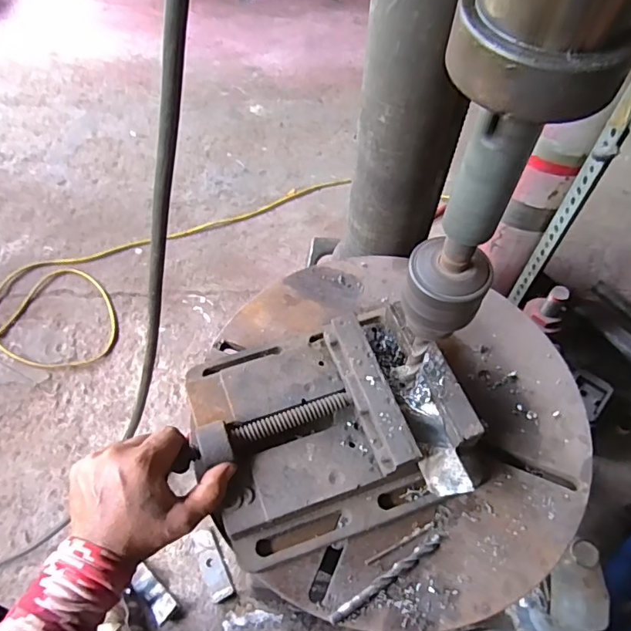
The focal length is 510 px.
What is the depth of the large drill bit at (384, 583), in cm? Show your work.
Edges: (330, 623), (442, 536)
Physical span ≈ 12.2 cm
Span in pixels = √((442 − 330)² + (623 − 536)²) = 142 px
Depth = focal length × physical span / span in pixels = 510 × 12.2 / 142 = 43.8 cm
